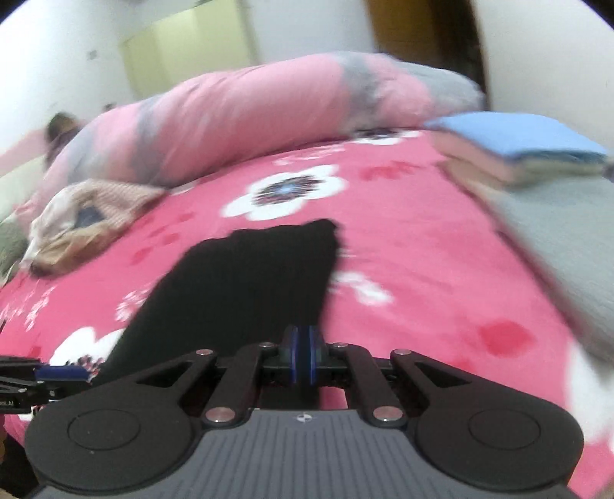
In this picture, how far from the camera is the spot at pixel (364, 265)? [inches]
Roughly 12.1 inches.
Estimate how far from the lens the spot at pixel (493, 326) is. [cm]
Roughly 19.7 centimeters.
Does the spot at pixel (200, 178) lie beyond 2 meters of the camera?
No.
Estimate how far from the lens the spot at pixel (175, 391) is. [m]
Roughly 0.061 meters.
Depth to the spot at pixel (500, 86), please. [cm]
Roughly 125.4 centimeters.
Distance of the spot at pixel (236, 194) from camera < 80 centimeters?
Yes.
